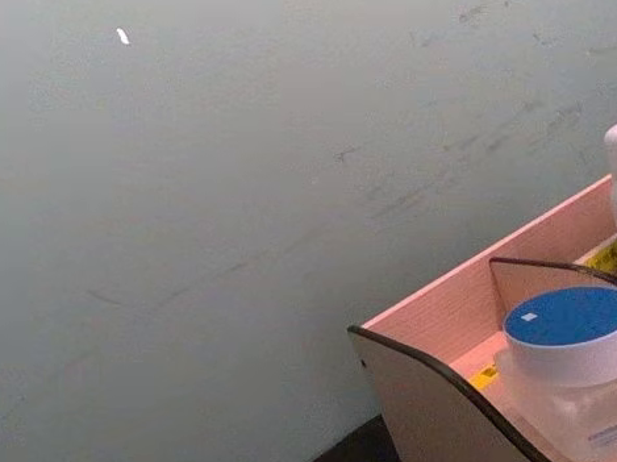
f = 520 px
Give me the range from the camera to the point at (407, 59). 16.3 in.
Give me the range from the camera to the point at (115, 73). 13.2 in.
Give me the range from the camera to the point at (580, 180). 19.8 in.
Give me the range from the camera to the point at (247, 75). 14.5 in.
